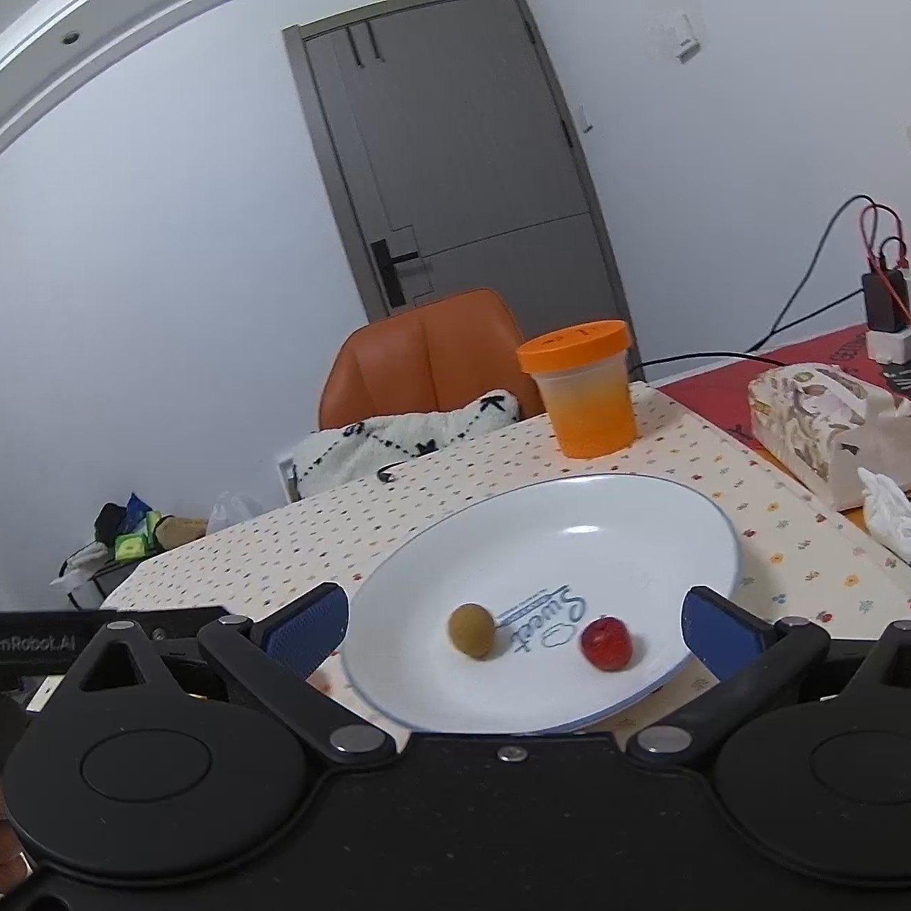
With x growing to the right, is centre_x minus the plate at <638, 484>'s x less than zero?
yes
To tow the red fruit at <607, 643> closer to the centre of the photo, which side of it should the rope be tied to, right or left?
left
